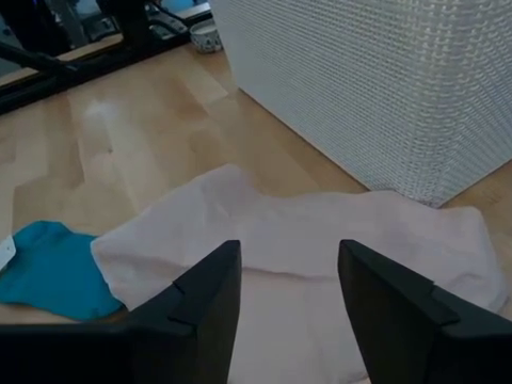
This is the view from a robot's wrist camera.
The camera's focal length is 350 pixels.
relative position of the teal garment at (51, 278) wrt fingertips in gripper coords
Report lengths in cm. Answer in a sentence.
To touch the teal garment at (51, 278), the robot must shift its gripper 19.7 cm to the left, 12.7 cm down and 16.9 cm forward.
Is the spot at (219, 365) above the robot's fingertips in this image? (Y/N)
N.
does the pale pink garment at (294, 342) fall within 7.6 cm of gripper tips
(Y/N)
N
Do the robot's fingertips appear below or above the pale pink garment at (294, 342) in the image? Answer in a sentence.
The robot's fingertips appear above the pale pink garment at (294, 342) in the image.
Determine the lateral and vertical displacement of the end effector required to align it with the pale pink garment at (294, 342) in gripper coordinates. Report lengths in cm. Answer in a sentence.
In the gripper frame, pointing the fingers straight at the pale pink garment at (294, 342) calls for a shift of 1.7 cm to the right and 12.9 cm down.
